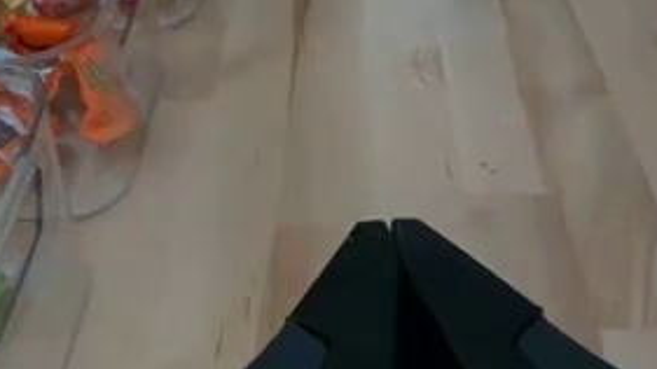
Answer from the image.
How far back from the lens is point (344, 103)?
44 cm
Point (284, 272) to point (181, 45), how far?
20 cm
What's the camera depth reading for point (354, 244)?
10 cm
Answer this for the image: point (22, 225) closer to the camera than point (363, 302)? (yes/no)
No
